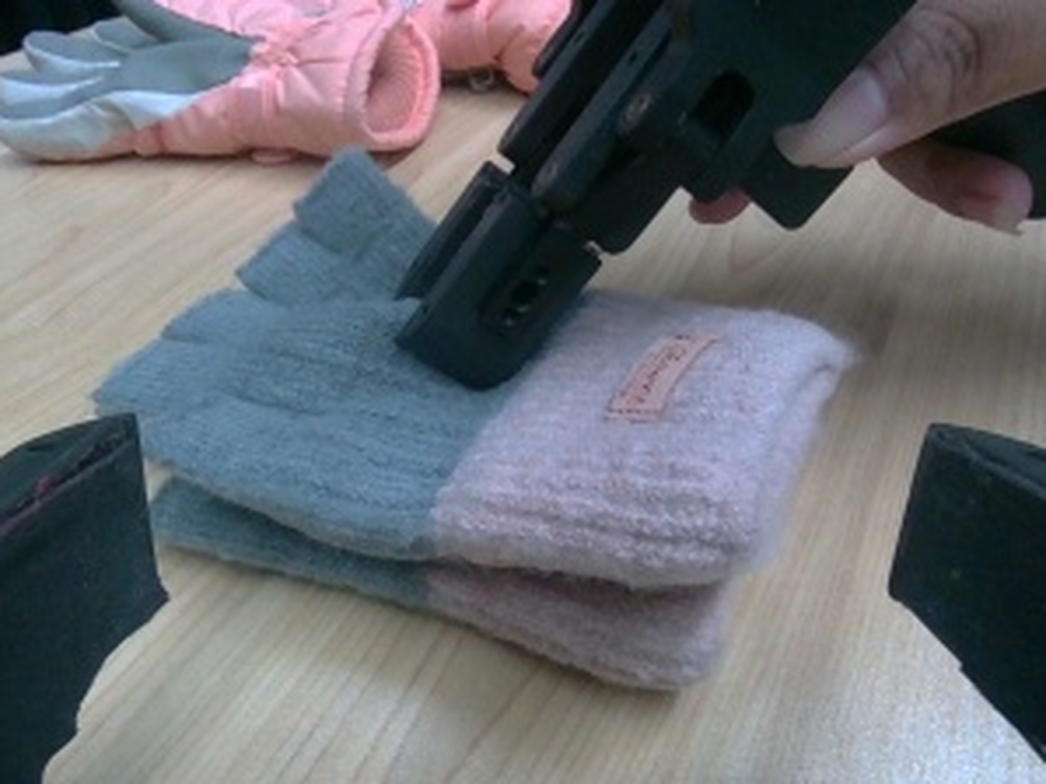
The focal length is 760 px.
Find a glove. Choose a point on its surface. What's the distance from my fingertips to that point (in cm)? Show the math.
Where the fingertips would meet: at (516, 471), depth: about 11.4 cm
Glove: at (278, 78), depth: about 29.1 cm
Ahead = object depth - fingertip depth = 29.1 - 11.4 = 17.7 cm
Right of the fingertips: about -7.6 cm
Down from the fingertips: about -13.9 cm
Total distance = sqrt(ahead^2 + right^2 + down^2) = sqrt(17.7^2 + (-7.6)^2 + (-13.9)^2) = 23.8 cm
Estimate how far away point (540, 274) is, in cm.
14.8
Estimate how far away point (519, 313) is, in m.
0.151
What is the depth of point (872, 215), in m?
0.251
